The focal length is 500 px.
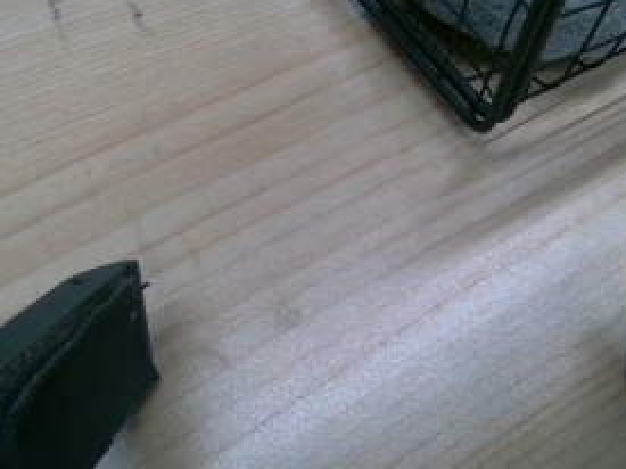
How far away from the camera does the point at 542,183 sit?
0.377 ft

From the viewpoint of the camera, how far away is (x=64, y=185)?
120 mm

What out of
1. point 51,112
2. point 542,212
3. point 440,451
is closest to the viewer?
point 440,451

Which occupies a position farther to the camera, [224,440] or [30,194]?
[30,194]

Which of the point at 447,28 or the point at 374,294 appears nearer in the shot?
the point at 374,294

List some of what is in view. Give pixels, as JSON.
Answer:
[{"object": "wire basket", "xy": [492, 85]}]

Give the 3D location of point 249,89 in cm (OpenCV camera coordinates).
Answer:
(-1.7, -3.8, 13.3)

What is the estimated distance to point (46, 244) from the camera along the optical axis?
0.371 ft

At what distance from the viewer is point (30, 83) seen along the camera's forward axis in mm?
136

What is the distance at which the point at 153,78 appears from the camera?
13.6 centimetres

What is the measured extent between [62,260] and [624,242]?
0.125 meters

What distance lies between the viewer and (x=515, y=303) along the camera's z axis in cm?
10.1

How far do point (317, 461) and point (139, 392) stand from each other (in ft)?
0.115

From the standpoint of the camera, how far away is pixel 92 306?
0.071 meters

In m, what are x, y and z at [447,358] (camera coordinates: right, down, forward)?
(0.027, 0.025, 0.097)

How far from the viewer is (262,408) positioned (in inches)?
3.71
